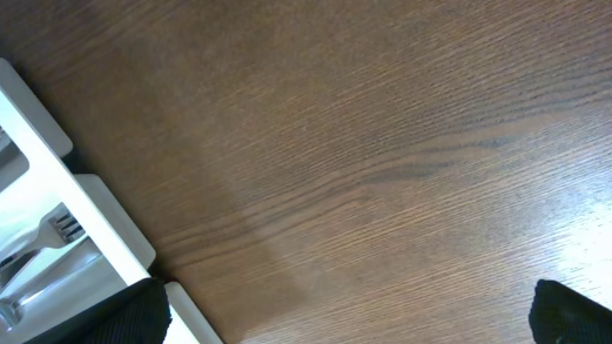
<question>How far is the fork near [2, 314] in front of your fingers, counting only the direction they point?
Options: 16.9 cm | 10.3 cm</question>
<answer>16.9 cm</answer>
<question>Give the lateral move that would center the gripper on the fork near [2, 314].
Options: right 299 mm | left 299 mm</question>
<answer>left 299 mm</answer>
